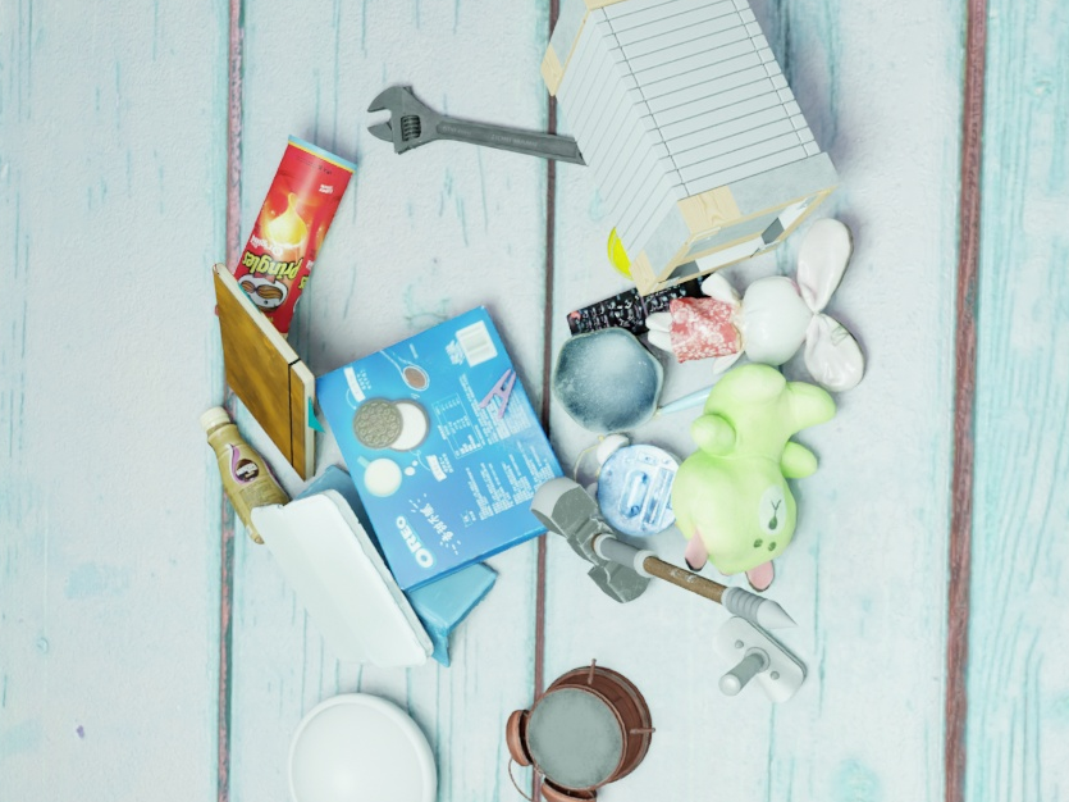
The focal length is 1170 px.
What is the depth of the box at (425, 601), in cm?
127.7
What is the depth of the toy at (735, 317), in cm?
108.0
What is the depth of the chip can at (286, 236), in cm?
130.0
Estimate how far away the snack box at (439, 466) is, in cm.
119.3
